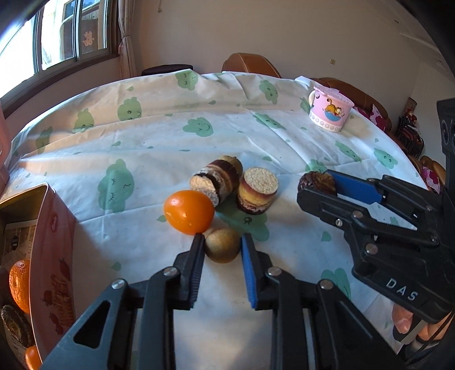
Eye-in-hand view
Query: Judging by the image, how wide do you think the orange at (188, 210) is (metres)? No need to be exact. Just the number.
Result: 0.04
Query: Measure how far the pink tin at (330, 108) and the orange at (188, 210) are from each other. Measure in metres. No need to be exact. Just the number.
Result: 0.35
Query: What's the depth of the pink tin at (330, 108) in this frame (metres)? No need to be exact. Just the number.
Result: 0.28
